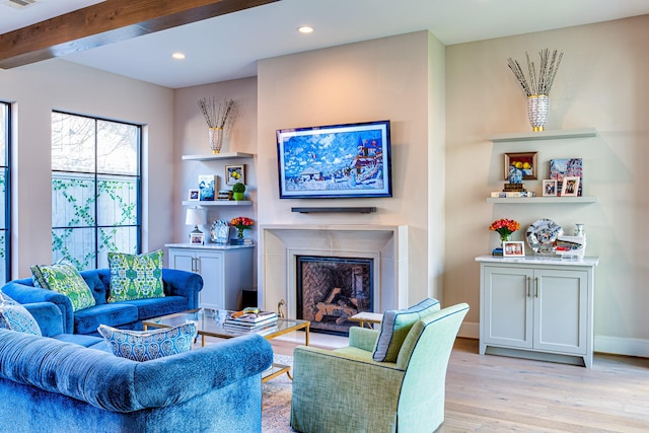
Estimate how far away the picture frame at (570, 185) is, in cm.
461.7
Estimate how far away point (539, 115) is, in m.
4.64
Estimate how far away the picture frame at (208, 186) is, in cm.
653.1
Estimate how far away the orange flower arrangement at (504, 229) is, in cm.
477.7
